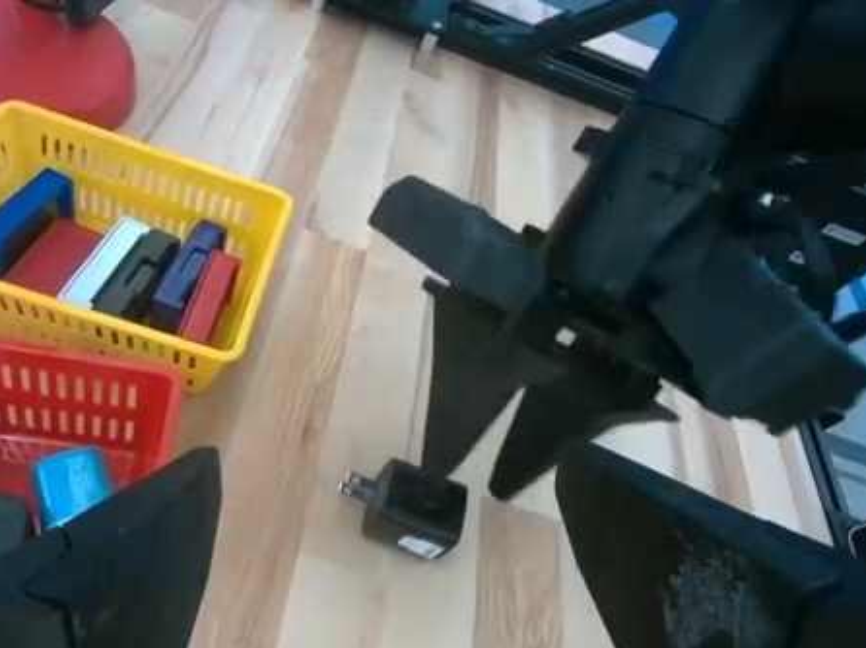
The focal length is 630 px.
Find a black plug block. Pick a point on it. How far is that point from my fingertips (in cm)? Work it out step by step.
Where the fingertips would meet: at (398, 465), depth ≈ 11.0 cm
Black plug block: at (416, 501), depth ≈ 27.9 cm
Forward = object depth - fingertip depth = 27.9 - 11.0 = 16.9 cm
Right of the fingertips ≈ 2.4 cm
Down from the fingertips ≈ 4.6 cm
Total distance = √(forward² + right² + down²) = √(16.9² + 2.4² + 4.6²) = 17.7 cm
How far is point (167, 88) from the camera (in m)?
0.447
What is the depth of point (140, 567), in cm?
7.2
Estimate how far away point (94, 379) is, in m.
0.251
